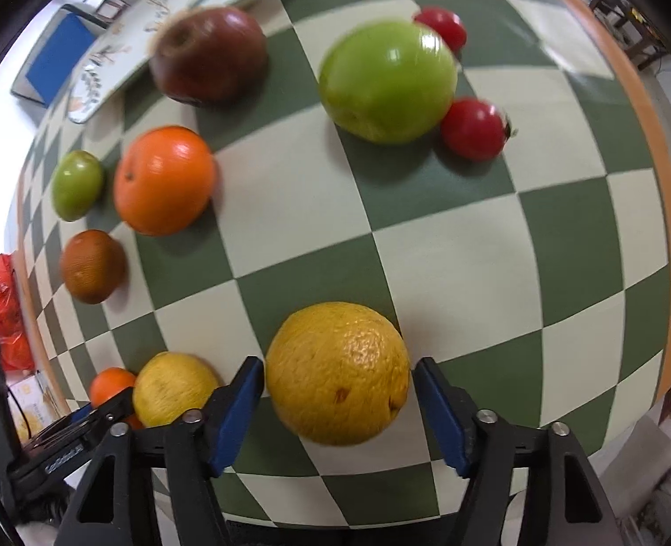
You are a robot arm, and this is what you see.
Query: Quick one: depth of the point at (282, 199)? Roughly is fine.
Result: 0.13m.
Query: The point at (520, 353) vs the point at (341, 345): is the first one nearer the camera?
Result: nope
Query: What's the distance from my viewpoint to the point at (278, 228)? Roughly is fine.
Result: Approximately 0.13m.
